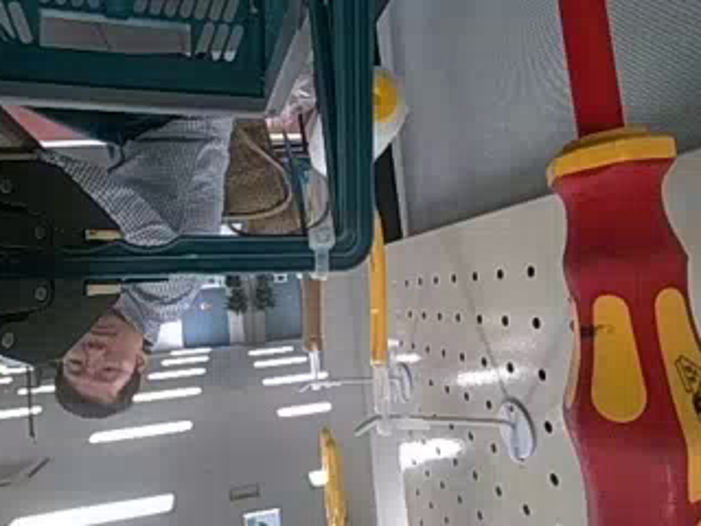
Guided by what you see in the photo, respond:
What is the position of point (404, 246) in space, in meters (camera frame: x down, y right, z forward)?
(-0.015, 0.047, 0.439)

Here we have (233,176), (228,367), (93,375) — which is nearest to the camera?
(93,375)

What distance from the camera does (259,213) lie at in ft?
5.715

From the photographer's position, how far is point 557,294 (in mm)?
258

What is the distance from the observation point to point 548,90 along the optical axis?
0.296 meters

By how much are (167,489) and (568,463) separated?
3650mm

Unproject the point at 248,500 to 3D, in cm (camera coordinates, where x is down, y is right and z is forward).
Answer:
(168.7, -72.4, 328.2)

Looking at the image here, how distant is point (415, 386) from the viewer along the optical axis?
1.450 feet

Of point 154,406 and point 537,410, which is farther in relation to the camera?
point 154,406

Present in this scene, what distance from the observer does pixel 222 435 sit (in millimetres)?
3553

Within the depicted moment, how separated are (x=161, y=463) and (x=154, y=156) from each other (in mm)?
2975

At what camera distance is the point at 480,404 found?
336 millimetres

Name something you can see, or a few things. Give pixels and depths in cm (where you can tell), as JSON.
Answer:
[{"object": "checked shirt", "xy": [141, 209], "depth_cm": 95.1}, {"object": "teal lattice wall", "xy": [152, 44]}]

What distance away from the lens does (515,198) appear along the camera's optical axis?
334 millimetres

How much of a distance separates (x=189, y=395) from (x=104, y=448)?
71.6cm

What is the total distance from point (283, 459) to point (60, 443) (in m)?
1.694

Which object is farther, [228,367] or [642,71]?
[228,367]

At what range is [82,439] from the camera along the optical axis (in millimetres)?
3419
